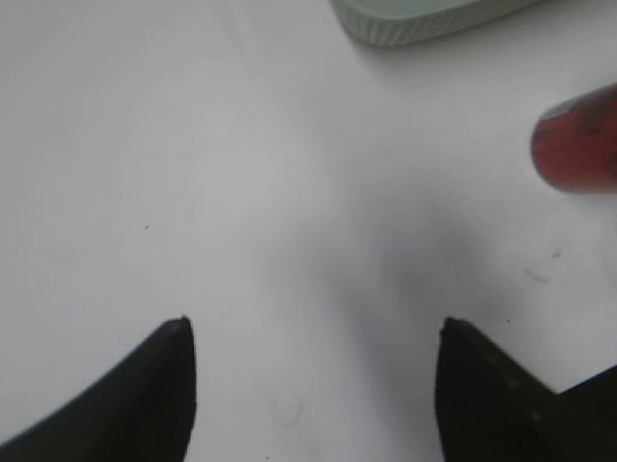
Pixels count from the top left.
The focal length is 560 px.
How far is the cola at (604, 147) located from the surface at (432, 178)? Answer: 10.2cm
Could you estimate how far the surface at (61, 187) is from the camera? Answer: 33.7cm
Depth reading at the surface at (493, 108)? Answer: 33.7cm
